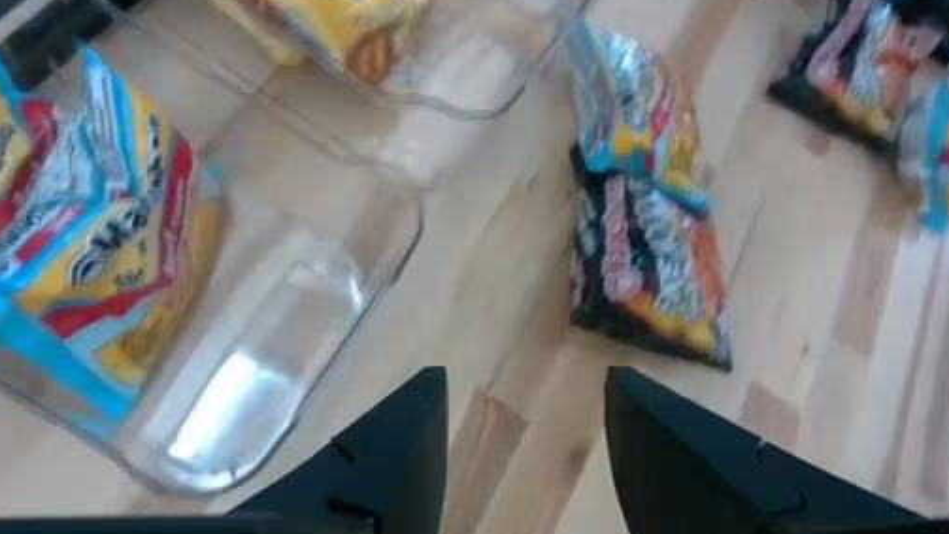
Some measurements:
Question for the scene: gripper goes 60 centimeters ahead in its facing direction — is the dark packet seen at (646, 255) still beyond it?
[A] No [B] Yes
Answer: A
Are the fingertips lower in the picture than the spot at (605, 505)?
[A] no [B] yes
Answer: A
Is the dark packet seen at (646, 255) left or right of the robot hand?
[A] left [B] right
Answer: B
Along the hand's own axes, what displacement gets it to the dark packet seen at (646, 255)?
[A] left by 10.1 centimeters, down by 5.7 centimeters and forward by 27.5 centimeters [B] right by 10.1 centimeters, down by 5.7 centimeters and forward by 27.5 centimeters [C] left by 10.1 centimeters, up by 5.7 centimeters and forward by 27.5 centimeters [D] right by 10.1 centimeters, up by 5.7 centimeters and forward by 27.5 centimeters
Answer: B
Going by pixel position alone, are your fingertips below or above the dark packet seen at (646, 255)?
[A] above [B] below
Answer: B
